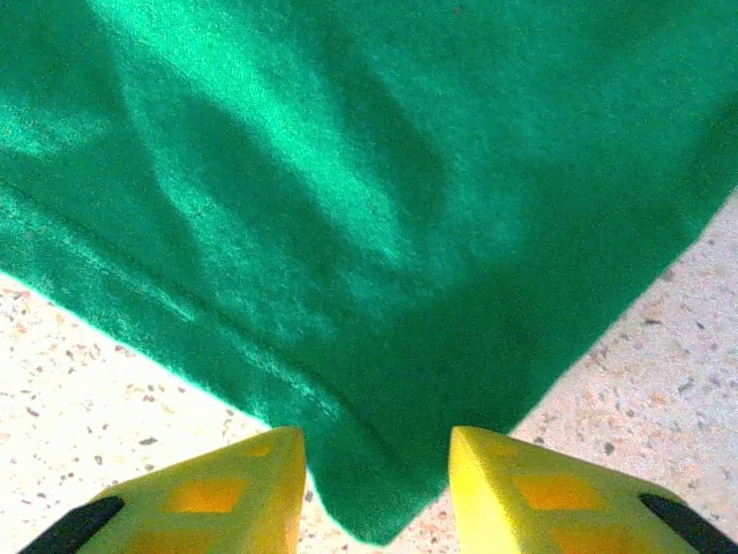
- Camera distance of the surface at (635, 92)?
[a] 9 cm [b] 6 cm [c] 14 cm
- [a] 9 cm
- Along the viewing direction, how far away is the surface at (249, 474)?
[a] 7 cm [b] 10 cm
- [a] 7 cm
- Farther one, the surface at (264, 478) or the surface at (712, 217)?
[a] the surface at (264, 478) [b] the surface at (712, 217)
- [b] the surface at (712, 217)
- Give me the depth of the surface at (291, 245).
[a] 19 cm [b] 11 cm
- [b] 11 cm
